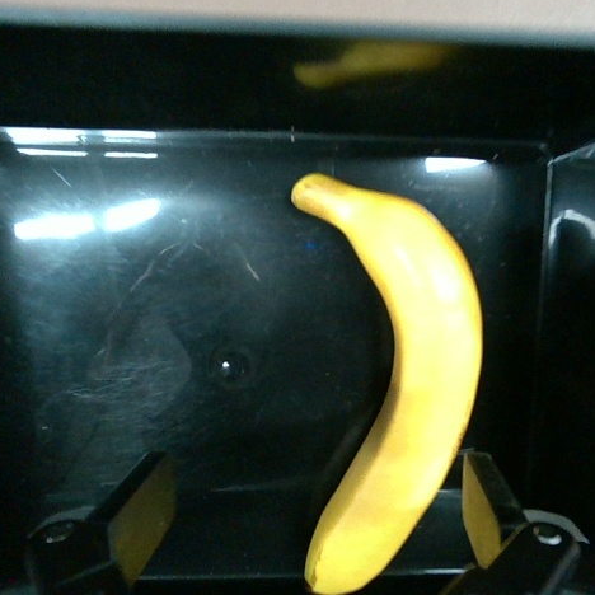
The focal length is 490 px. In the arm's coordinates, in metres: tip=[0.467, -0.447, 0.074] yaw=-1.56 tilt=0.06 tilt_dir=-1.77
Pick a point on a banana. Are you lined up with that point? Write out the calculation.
Banana: pixel (417, 267)
Where the gripper would land: (320, 407)
Error right in the picture ≈ 0.041 m
Error up in the picture ≈ 0.070 m
Picture right, in the arm's axes = (cos(yaw), sin(yaw)) = (cos(-1.56), sin(-1.56)) = (0.011, -1.000)
Picture up, in the arm's axes = (-sin(yaw), cos(yaw)) = (1.000, 0.011)
Move = error right × picture right + error up × picture up = 0.041 × (0.011, -1.000) + 0.070 × (1.000, 0.011) = (0.070, -0.040) m
Goal = tip + move = (0.467, -0.447) + (0.070, -0.040) = (0.537, -0.487) m
Distance to move = √(0.070² + (-0.040)²) = 0.081 m
Lined up (within 0.02 m)? 0.081 ≥ 0.02, so no
